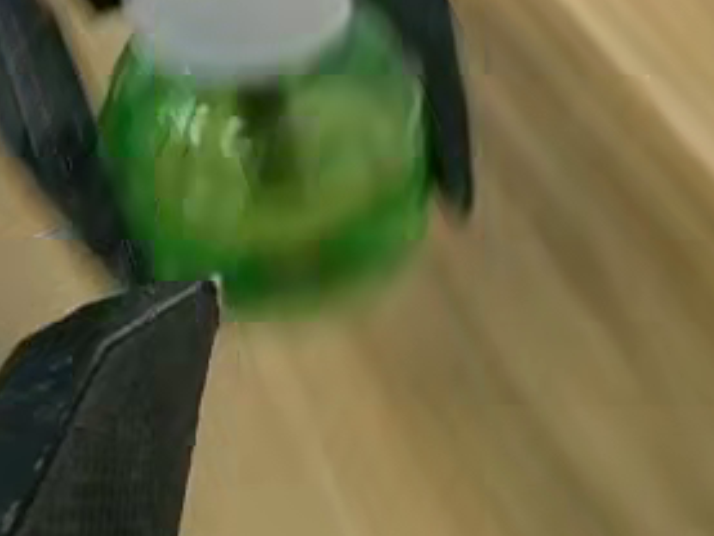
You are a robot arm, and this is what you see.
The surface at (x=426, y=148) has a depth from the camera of 5.6in.
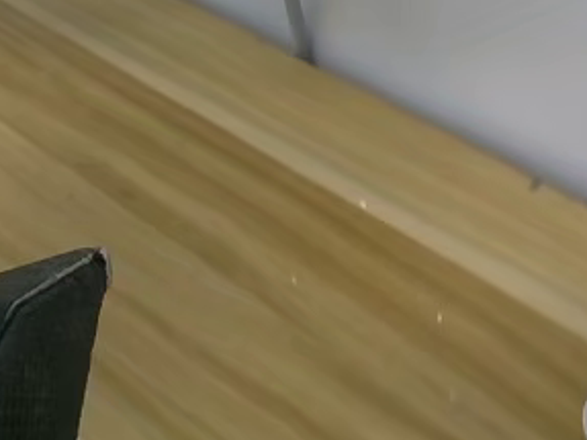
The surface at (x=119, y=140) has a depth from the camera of 13.8in.
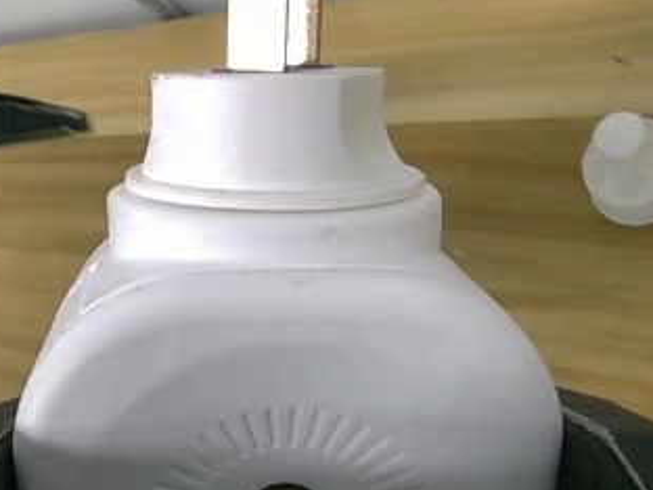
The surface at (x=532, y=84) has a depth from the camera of 10.8in.
